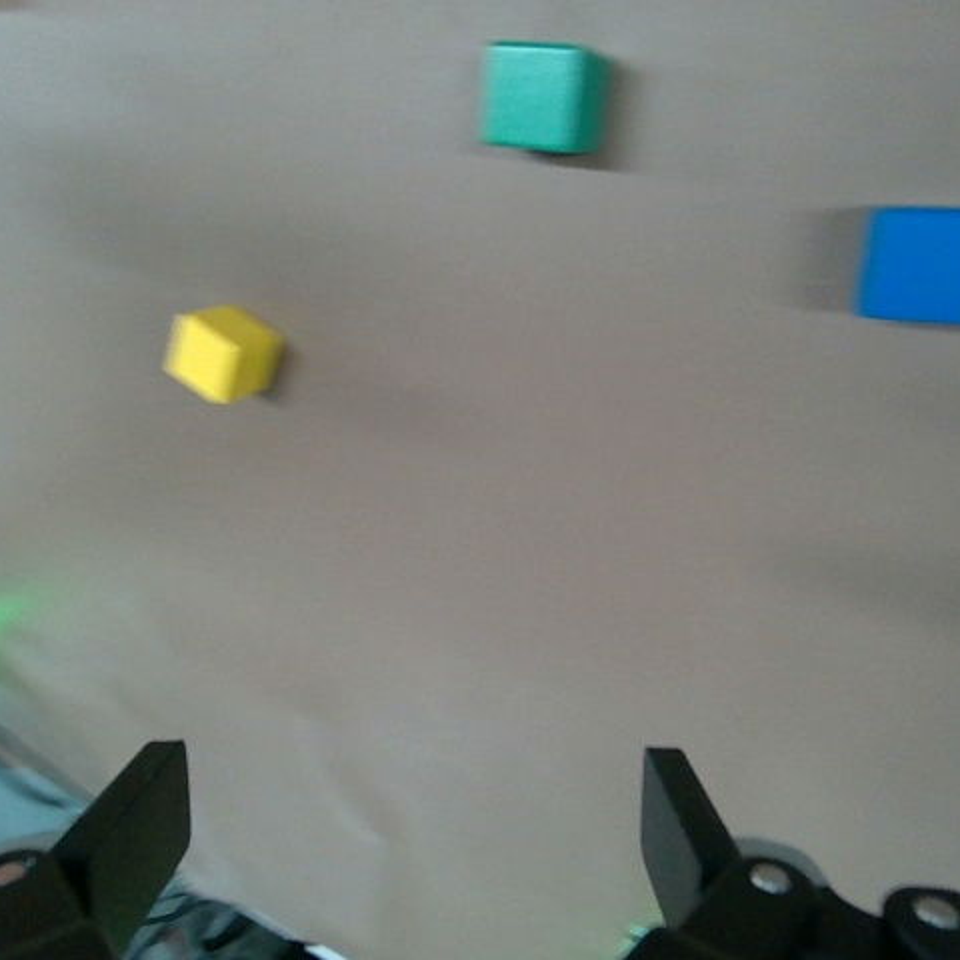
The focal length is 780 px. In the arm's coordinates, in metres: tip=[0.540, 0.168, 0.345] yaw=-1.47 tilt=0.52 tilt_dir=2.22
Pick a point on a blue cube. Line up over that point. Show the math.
Blue cube: at (935, 259)
Where the gripper would land: (706, 387)
Offset right in the image ≈ 0.101 m
Offset up in the image ≈ 0.082 m
Image right, in the arm's axes = (cos(yaw), sin(yaw)) = (cos(-1.47), sin(-1.47)) = (0.101, -0.995)
Image up, in the arm's axes = (-sin(yaw), cos(yaw)) = (0.995, 0.101)
Move = offset right × image right + offset up × image up = 0.101 × (0.101, -0.995) + 0.082 × (0.995, 0.101) = (0.092, -0.092) m
Goal = tip + move = (0.540, 0.168) + (0.092, -0.092) = (0.632, 0.076) m
Distance to move = √(0.092² + (-0.092)²) = 0.130 m
Lined up already (within 0.02 m)? 0.130 ≥ 0.02, so no
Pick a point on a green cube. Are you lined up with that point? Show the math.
Green cube: at (543, 89)
Where the gripper would land: (706, 387)
Offset right in the image ≈ -0.086 m
Offset up in the image ≈ 0.159 m
Image right, in the arm's axes = (cos(yaw), sin(yaw)) = (cos(-1.47), sin(-1.47)) = (0.101, -0.995)
Image up, in the arm's axes = (-sin(yaw), cos(yaw)) = (0.995, 0.101)
Move = offset right × image right + offset up × image up = -0.086 × (0.101, -0.995) + 0.159 × (0.995, 0.101) = (0.150, 0.102) m
Goal = tip + move = (0.540, 0.168) + (0.150, 0.102) = (0.690, 0.270) m
Distance to move = √(0.150² + 0.102²) = 0.181 m
Lined up (within 0.02 m)? 0.181 ≥ 0.02, so no
